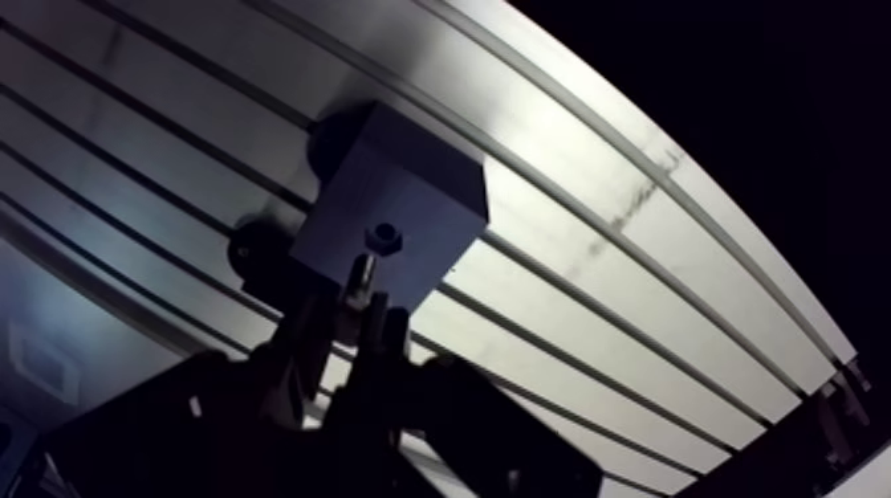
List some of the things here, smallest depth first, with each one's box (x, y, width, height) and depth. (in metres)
- gray metal block: [290, 103, 198, 207], 0.228 m
- metal hex nut: [365, 223, 38, 34], 0.256 m

